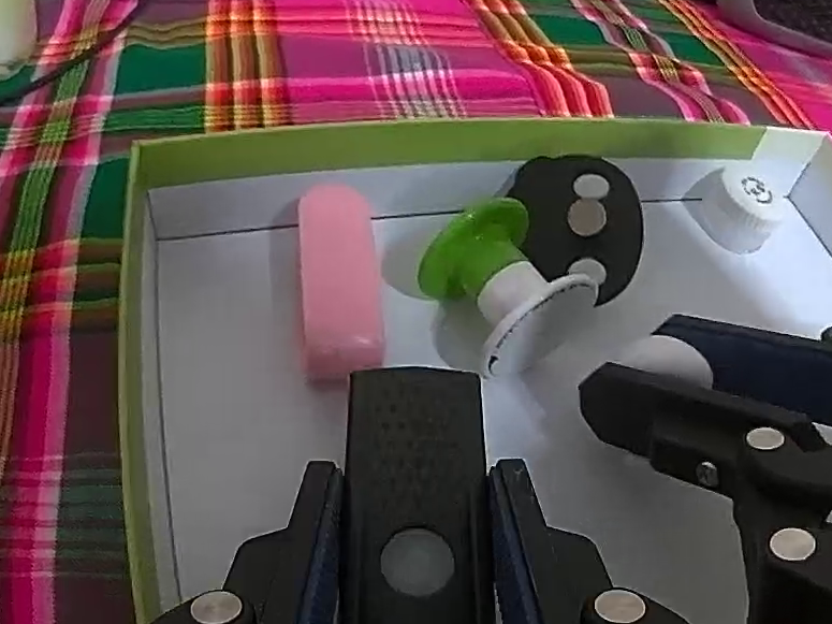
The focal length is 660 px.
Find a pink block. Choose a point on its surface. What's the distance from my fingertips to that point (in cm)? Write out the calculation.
Where the fingertips would meet: pixel (413, 486), depth ≈ 13.1 cm
Pink block: pixel (339, 258), depth ≈ 14.9 cm
Ahead = object depth - fingertip depth = 14.9 - 13.1 = 1.8 cm
Right of the fingertips ≈ -1.7 cm
Down from the fingertips ≈ -4.7 cm
Distance = √(ahead² + right² + down²) = √(1.8² + (-1.7)² + (-4.7)²) = 5.3 cm
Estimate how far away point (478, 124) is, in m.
0.17
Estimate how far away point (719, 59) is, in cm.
32.3
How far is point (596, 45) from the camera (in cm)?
29.6
